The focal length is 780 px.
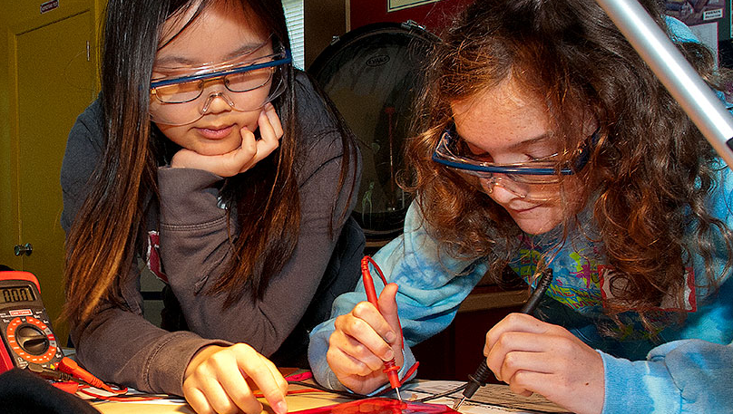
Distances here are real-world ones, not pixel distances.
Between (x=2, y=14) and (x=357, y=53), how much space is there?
2472 mm

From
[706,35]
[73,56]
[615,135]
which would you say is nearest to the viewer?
[615,135]

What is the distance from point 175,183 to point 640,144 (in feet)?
2.17

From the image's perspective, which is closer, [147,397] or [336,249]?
[147,397]

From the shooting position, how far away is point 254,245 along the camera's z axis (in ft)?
3.84

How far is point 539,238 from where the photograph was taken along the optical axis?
108 cm

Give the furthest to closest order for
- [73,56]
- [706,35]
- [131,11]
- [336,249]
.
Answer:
[73,56], [706,35], [336,249], [131,11]

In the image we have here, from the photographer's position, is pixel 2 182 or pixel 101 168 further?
pixel 2 182

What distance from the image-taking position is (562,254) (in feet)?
3.45

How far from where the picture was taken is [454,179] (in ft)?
3.48

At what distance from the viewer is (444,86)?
99 centimetres

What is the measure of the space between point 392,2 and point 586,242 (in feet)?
5.29

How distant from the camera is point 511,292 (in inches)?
72.2

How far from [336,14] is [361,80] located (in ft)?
1.63

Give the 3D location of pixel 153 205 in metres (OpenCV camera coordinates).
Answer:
(-0.34, 0.00, 1.26)

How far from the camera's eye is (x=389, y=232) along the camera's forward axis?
201 centimetres

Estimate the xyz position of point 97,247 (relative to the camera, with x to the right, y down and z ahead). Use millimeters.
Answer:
(-386, 59, 1119)

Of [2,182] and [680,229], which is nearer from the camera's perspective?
[680,229]

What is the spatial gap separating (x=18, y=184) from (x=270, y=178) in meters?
2.88

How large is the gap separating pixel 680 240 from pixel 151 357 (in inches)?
26.2

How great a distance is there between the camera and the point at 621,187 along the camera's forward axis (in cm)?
90

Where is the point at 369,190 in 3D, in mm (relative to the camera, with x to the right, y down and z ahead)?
(8, -43, 2079)

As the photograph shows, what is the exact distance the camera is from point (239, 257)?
1.17 metres
